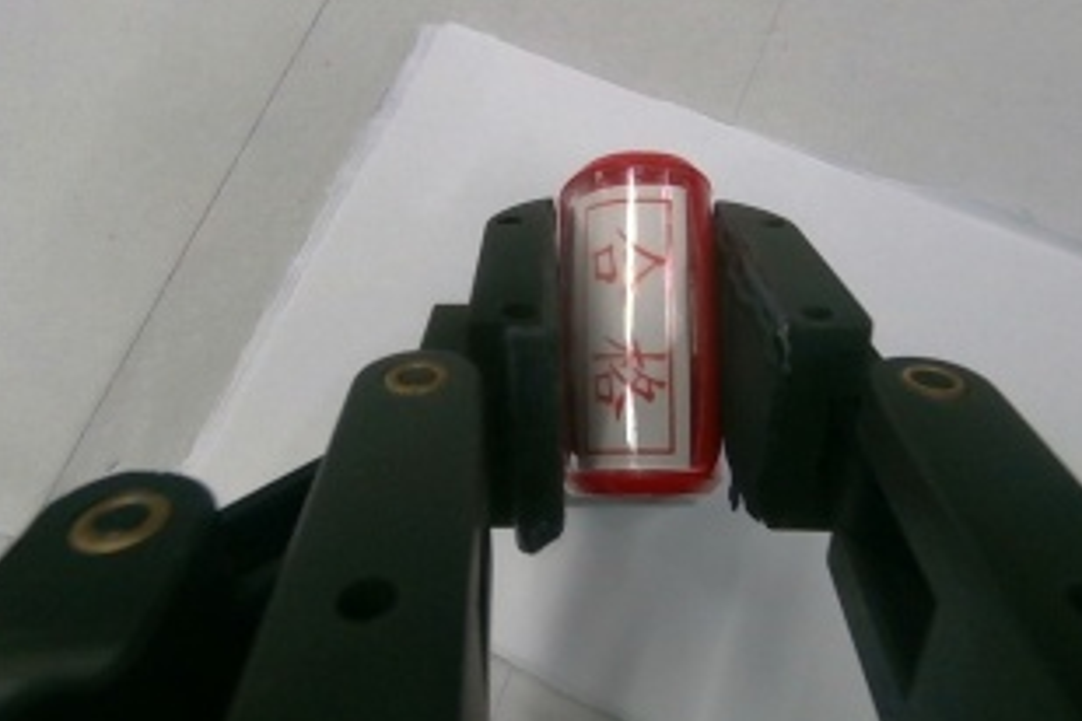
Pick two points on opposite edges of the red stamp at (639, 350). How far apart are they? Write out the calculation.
True span: about 4.8 cm
Endpoints: (635, 151), (643, 494)
Span in pixels = sqrt((643 - 635)^2 + (494 - 151)^2) = 343 px
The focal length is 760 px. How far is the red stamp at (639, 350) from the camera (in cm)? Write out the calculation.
Distance = focal length * true span / span in pixels = 760 * 4.8 / 343 = 10.6 cm
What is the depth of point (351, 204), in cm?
15.0
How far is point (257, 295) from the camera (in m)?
0.148
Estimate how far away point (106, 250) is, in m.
0.151
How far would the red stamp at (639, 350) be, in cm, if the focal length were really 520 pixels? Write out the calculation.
Distance = focal length * true span / span in pixels = 520 * 4.8 / 343 = 7.3 cm
